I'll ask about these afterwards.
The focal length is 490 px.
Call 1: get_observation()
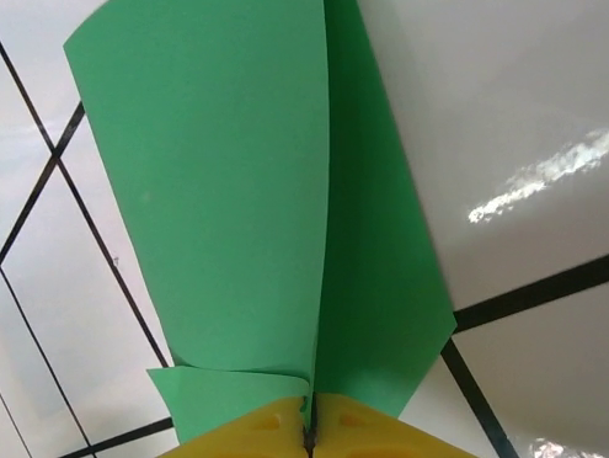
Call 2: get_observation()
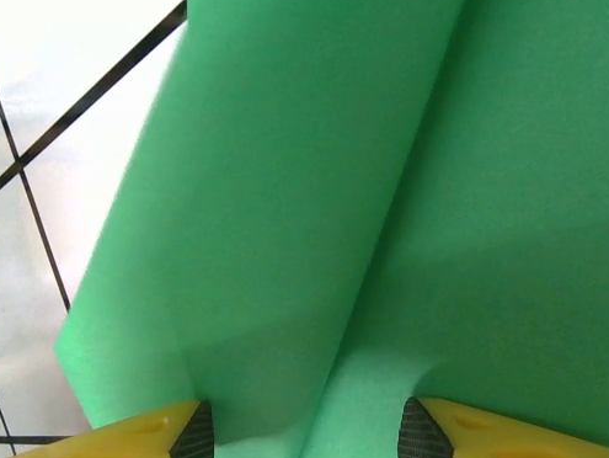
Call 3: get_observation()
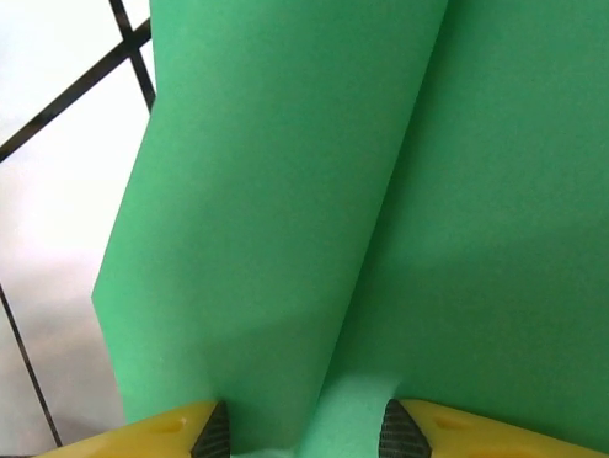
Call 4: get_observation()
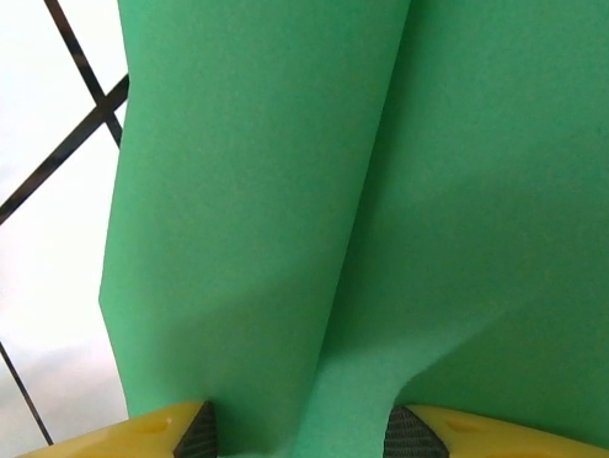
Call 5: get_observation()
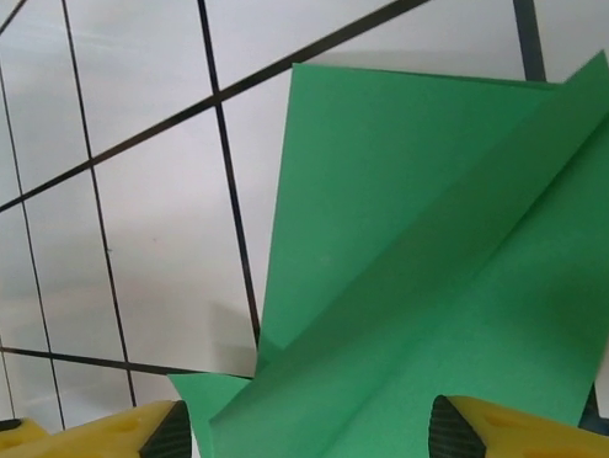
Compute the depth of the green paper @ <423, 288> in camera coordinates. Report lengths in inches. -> 4.5 in
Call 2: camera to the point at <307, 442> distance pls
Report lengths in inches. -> 4.2 in
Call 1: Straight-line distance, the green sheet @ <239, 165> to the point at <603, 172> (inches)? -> 2.8 in
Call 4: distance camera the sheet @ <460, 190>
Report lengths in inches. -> 2.9 in
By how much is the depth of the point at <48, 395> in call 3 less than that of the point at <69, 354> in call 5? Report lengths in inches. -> 4.7 in
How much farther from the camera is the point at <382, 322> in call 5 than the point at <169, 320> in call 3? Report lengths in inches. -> 0.8 in
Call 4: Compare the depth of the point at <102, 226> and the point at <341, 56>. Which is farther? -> the point at <102, 226>
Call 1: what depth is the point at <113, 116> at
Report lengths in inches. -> 5.4 in
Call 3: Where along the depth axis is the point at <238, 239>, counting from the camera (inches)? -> 3.5 in
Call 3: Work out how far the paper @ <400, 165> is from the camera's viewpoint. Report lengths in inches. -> 3.1 in
